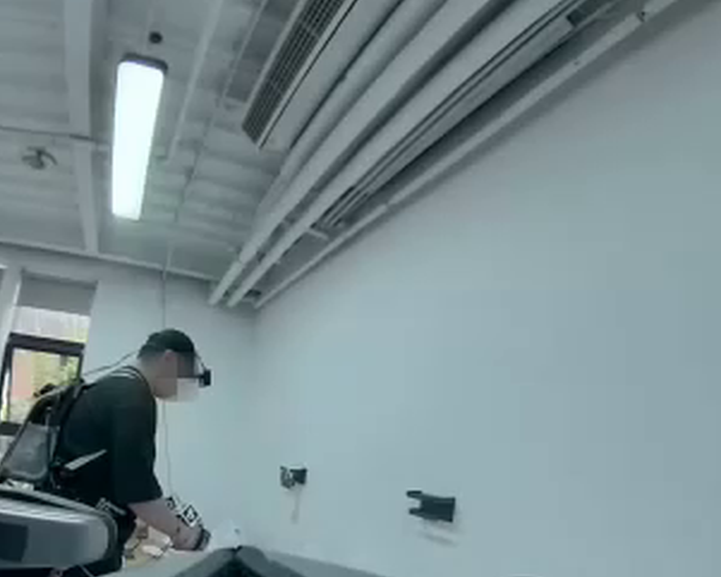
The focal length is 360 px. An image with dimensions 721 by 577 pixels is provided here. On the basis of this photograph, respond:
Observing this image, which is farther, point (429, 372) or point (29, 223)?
point (29, 223)

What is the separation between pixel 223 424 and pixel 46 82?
261.9 cm

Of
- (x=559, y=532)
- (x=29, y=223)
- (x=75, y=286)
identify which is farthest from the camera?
(x=75, y=286)

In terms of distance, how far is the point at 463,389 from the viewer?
1340 millimetres

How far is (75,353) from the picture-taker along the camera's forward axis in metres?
2.271

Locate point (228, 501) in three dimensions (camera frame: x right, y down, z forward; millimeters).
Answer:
(-974, 1689, 2415)

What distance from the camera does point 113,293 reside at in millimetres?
2513

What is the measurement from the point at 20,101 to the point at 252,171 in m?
1.355

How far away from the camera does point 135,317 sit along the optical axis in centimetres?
255.2

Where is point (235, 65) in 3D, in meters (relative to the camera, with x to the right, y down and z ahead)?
(-0.483, -1.012, 1.482)

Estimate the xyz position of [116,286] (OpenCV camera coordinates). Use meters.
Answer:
(-1.970, -0.093, 2.549)

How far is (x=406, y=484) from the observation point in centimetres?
138.4

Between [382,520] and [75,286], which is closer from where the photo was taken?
[382,520]

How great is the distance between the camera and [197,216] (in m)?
2.439

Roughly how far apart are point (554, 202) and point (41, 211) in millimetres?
3025

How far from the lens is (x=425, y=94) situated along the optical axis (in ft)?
4.483

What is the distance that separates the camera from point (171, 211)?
2.353 m

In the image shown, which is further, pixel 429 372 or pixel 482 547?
pixel 429 372

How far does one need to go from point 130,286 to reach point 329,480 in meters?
2.233

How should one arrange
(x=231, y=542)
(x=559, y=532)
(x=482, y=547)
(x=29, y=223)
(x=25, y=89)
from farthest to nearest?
(x=29, y=223), (x=231, y=542), (x=25, y=89), (x=482, y=547), (x=559, y=532)

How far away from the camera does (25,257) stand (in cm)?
217.1

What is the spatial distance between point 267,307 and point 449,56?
232.6cm

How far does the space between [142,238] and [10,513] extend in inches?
117.83
